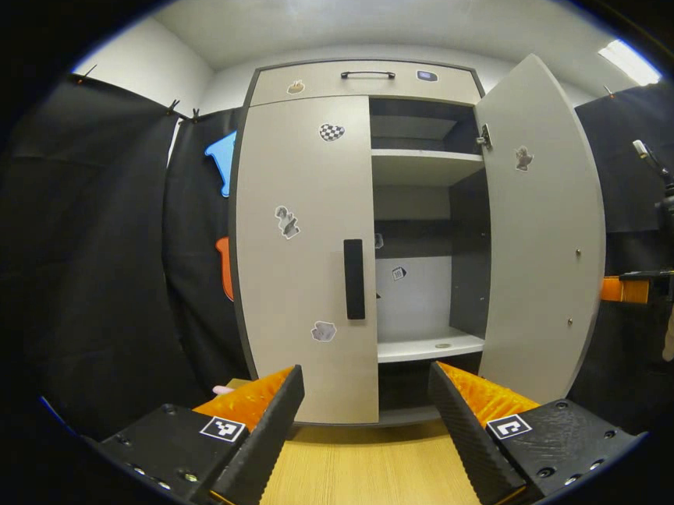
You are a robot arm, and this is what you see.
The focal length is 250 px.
Quick one: depth of point column 574, row 298 (centimetres)? Just the number.
18

Depth comparison between the beige shoe cabinet at column 366, row 82 and point column 509, row 345: which is farther?
beige shoe cabinet at column 366, row 82

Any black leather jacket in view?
no

